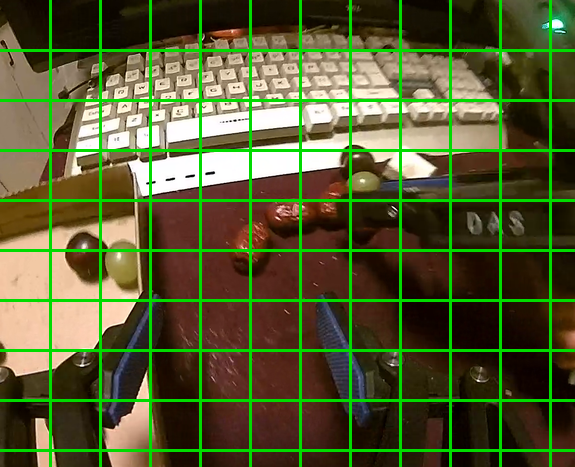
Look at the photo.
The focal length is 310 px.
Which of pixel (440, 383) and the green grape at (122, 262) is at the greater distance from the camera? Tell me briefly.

The green grape at (122, 262), by depth.

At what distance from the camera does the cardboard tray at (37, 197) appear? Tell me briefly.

Approximately 6.1 inches.

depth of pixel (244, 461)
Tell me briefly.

About 4.8 inches.

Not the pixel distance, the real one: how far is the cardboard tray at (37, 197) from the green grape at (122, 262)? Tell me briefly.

3.2 inches or so.

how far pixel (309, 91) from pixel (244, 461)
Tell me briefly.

Around 10.4 inches.

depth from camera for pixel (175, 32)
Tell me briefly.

About 9.9 inches.

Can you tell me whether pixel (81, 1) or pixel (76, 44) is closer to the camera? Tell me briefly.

Pixel (81, 1) is the nearer one.

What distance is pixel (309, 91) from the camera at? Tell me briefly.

It's roughly 9.7 inches from the lens.

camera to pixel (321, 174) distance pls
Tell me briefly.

Looks like 8.9 inches.

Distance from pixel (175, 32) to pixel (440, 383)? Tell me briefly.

About 13.3 inches apart.

